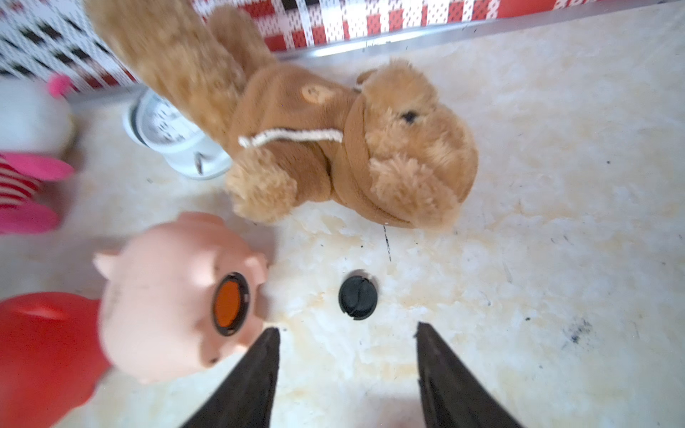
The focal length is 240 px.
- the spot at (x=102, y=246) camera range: 29.6 centimetres
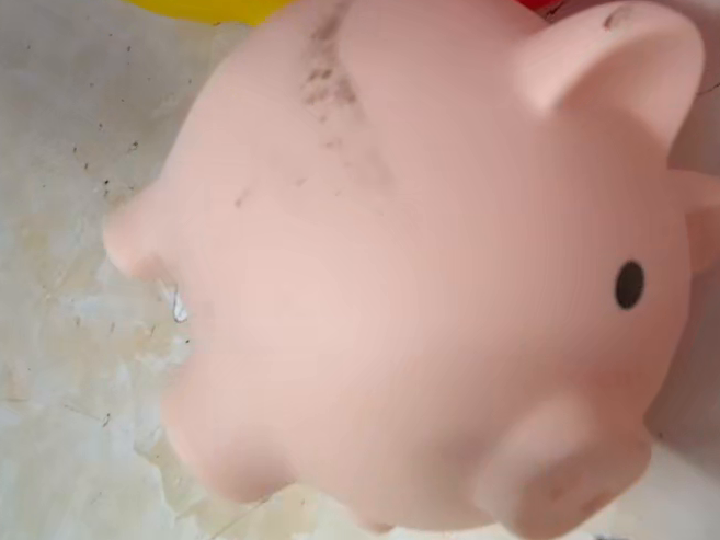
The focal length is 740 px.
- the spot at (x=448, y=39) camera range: 12.0 centimetres
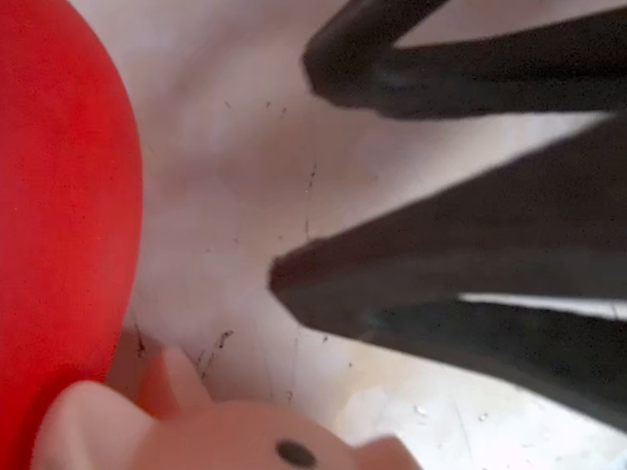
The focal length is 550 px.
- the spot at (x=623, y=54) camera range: 11.5 centimetres
